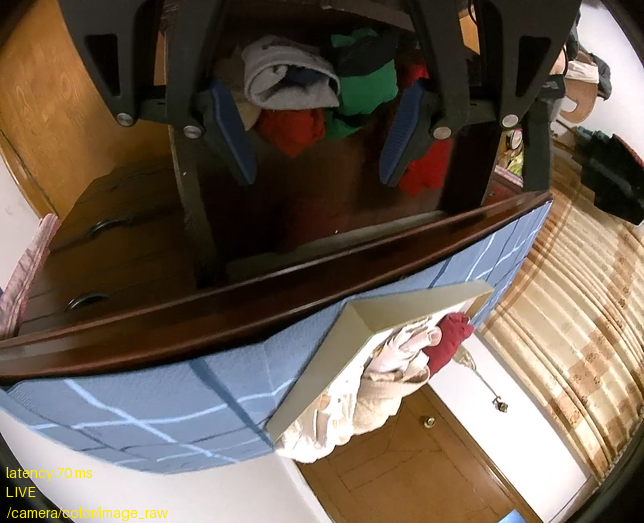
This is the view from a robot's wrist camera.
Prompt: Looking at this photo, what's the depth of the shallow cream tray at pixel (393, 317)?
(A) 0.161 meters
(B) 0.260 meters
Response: A

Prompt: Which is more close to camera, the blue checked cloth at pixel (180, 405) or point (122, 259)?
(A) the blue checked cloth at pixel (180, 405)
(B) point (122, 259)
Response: A

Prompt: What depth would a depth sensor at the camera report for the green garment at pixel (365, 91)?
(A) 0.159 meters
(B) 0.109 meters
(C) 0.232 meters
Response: A

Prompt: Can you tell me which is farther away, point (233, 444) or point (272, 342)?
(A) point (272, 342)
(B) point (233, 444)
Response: B

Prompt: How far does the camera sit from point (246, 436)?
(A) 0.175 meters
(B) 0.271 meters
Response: B

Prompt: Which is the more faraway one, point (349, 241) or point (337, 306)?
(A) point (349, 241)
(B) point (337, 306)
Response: A

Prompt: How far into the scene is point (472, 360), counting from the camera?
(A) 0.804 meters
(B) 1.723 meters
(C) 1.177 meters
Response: C

